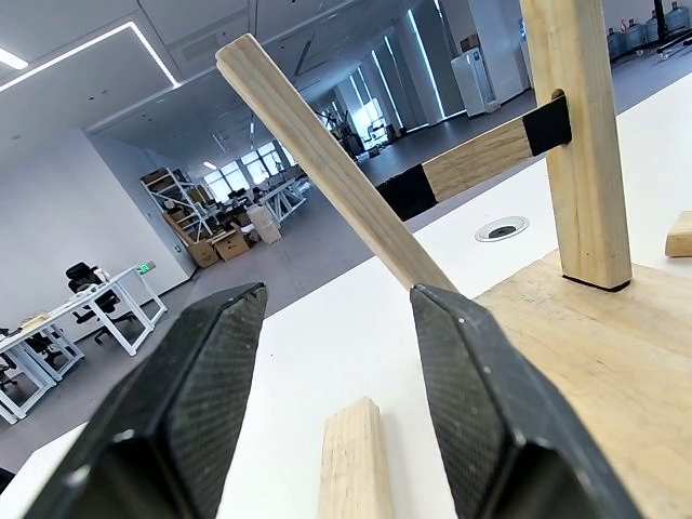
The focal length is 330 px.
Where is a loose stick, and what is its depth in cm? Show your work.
Location: (353, 464)
Edge pixels: (321, 457), (386, 457)
Size in pixels = 386 - 321 = 65 px
Actual size ~ 3.8 cm
Depth = focal length * actual size / size in pixels = 330 * 3.8 / 65 = 19.3 cm
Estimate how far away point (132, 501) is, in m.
0.049
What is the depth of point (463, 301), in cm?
7.8
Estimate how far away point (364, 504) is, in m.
0.157
